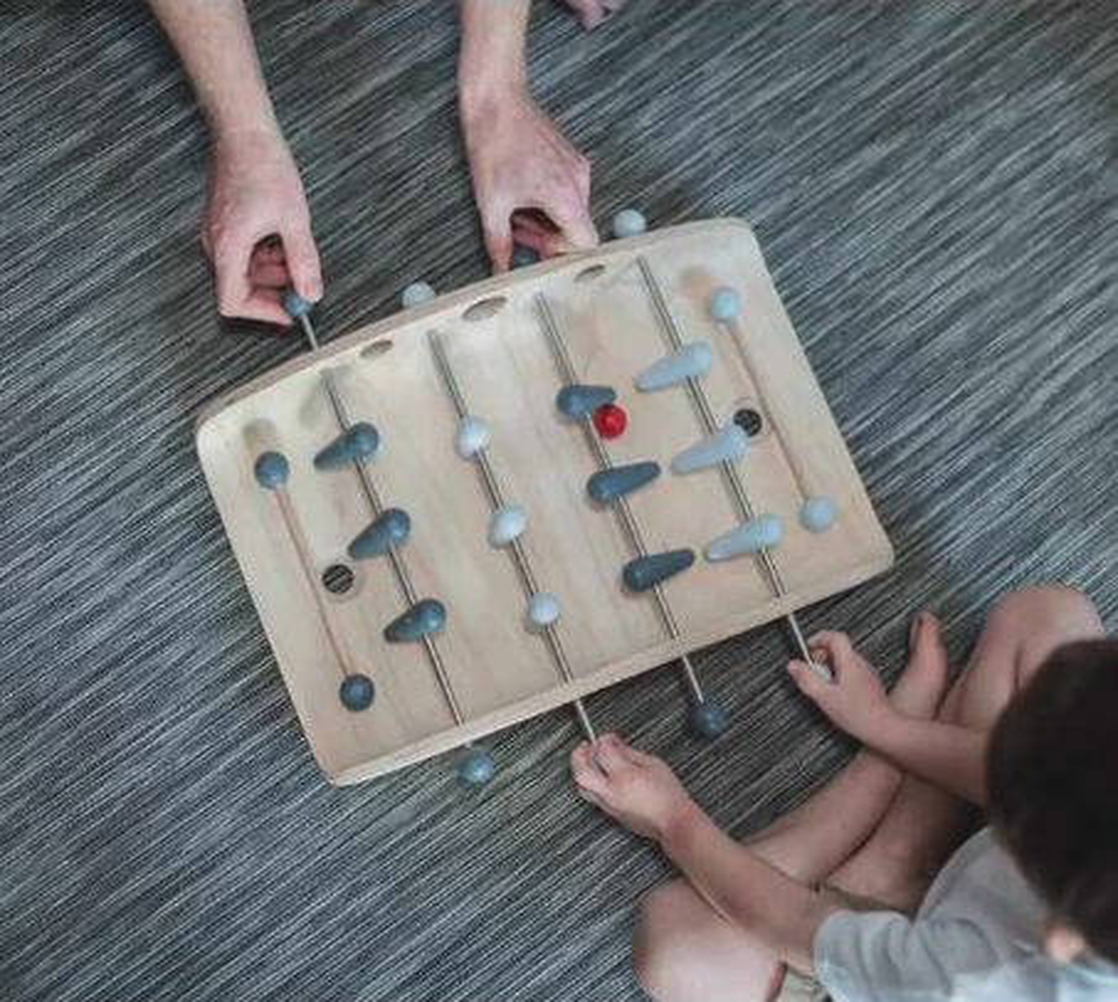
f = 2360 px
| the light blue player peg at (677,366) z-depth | 1.89 m. |
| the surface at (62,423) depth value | 2.01 m. |
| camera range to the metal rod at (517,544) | 1.88 m. |
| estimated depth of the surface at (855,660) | 1.92 m. |
